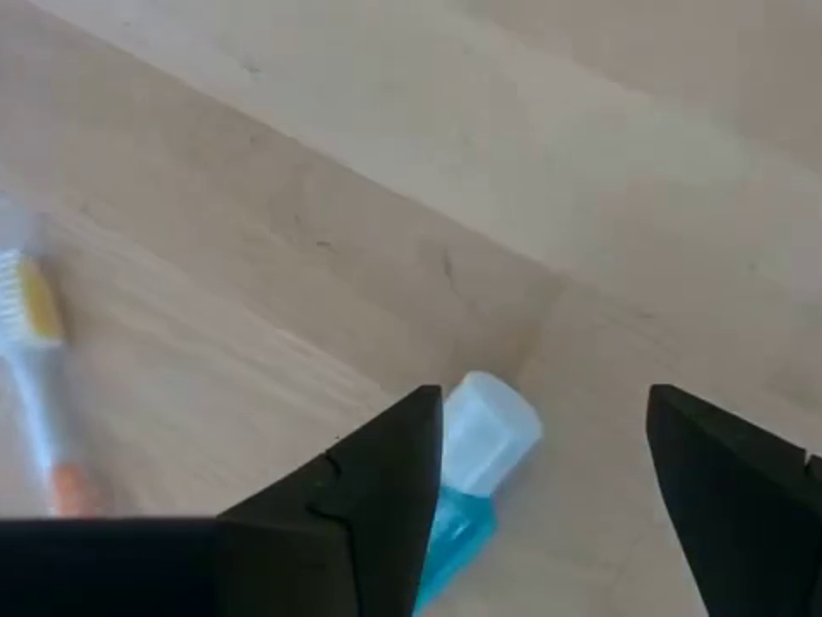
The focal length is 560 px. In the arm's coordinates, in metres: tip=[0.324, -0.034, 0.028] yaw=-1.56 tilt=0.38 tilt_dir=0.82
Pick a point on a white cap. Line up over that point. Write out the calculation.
White cap: at (492, 420)
Going straight down, the gripper lands at: (568, 374)
Offset right in the image ~ -0.017 m
Offset up in the image ~ -0.010 m
Image right, in the arm's axes = (cos(yaw), sin(yaw)) = (cos(-1.56), sin(-1.56)) = (0.011, -1.000)
Image up, in the arm's axes = (-sin(yaw), cos(yaw)) = (1.000, 0.011)
Move = offset right * image right + offset up * image up = -0.017 * (0.011, -1.000) + (-0.010) * (1.000, 0.011) = (-0.010, 0.017) m
Target = tip + move = (0.324, -0.034) + (-0.010, 0.017) = (0.314, -0.017) m
Length of the move = sqrt((-0.010)**2 + 0.017**2) = 0.01972 m
Lined up before the move (within 0.02 m)? 0.01972 < 0.02, so yes
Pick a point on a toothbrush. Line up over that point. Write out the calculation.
Toothbrush: at (19, 316)
Going straight down, the gripper lands at: (568, 374)
Offset right in the image ~ -0.165 m
Offset up in the image ~ 0.012 m
Image right, in the arm's axes = (cos(yaw), sin(yaw)) = (cos(-1.56), sin(-1.56)) = (0.011, -1.000)
Image up, in the arm's axes = (-sin(yaw), cos(yaw)) = (1.000, 0.011)
Move = offset right * image right + offset up * image up = -0.165 * (0.011, -1.000) + 0.012 * (1.000, 0.011) = (0.010, 0.165) m
Target = tip + move = (0.324, -0.034) + (0.010, 0.165) = (0.334, 0.131) m
Length of the move = sqrt(0.010**2 + 0.165**2) = 0.165 m
Lined up before the move (within 0.02 m)? 0.165 >= 0.02, so no
